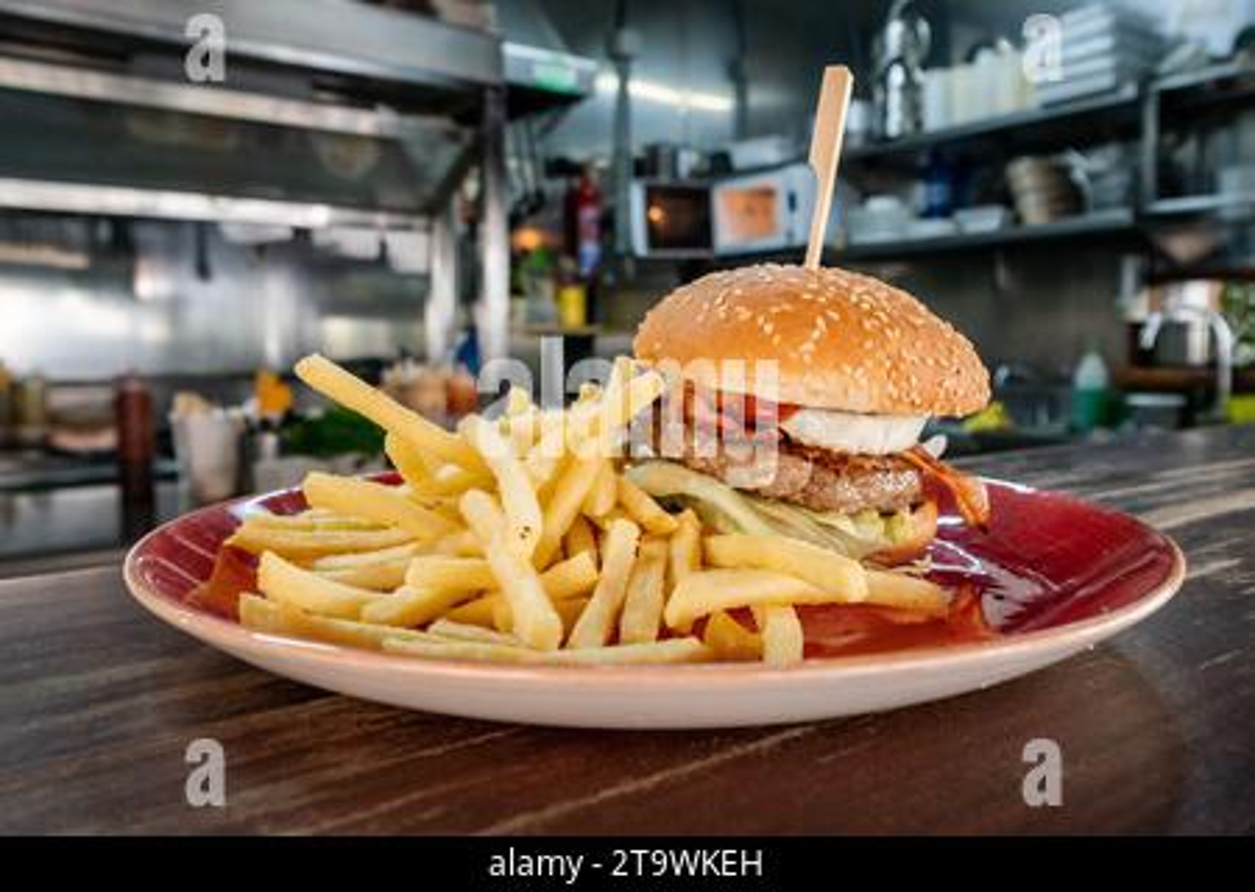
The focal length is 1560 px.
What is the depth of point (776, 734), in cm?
34.0
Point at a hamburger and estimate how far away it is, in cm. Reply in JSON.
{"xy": [810, 408], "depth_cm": 50.2}
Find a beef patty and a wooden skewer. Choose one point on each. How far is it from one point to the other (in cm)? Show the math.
Beef patty: at (818, 478), depth ≈ 48.9 cm
Wooden skewer: at (826, 151), depth ≈ 48.2 cm
Offset in the image plane ≈ 10.1 cm
Depth offset = 48.9 − 48.2 = 0.7 cm
Distance = √(offset in the image plane² + depth offset²) = √(10.1² + 0.7²) = 10.1 cm
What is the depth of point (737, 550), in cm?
38.2
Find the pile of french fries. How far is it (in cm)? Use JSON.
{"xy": [534, 547], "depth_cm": 37.5}
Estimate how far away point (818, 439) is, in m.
0.501
